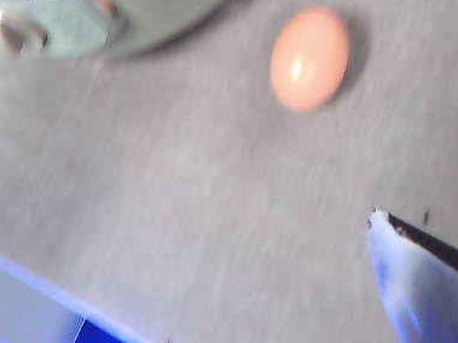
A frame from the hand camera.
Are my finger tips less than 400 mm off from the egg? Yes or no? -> yes
